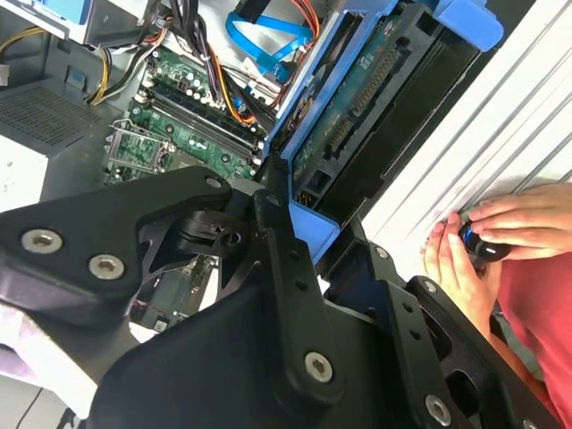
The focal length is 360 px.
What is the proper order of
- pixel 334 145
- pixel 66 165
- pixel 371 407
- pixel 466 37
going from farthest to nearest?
pixel 66 165 > pixel 334 145 > pixel 466 37 > pixel 371 407

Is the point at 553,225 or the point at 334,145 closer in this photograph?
the point at 334,145

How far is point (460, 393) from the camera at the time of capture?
9.3 centimetres

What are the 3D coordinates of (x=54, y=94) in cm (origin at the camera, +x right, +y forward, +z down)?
(-25.2, 38.4, -13.0)

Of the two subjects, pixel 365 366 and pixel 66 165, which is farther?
pixel 66 165

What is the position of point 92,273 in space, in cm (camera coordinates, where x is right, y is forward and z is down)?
(-3.4, 6.3, 1.1)

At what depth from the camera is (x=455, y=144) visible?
44.0 centimetres

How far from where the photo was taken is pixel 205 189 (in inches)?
4.10

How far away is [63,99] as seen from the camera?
1.265 feet

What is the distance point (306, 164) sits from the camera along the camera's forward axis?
0.452ft

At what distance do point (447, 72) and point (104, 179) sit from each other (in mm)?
475

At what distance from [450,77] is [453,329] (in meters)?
0.07

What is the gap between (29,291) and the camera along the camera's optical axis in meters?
0.06

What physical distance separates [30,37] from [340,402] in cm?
45.7

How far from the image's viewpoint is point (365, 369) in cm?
7.5

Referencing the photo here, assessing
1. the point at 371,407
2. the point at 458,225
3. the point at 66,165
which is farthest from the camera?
the point at 458,225

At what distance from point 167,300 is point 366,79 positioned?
1.286 feet

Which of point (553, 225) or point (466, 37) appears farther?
point (553, 225)

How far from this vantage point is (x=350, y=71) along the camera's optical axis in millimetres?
129

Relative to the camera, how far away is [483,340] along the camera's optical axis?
0.323 ft

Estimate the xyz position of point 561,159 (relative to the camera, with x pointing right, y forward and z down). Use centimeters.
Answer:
(35.1, 44.3, -6.7)

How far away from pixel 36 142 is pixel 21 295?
1.023 feet

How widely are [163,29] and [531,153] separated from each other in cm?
45.5
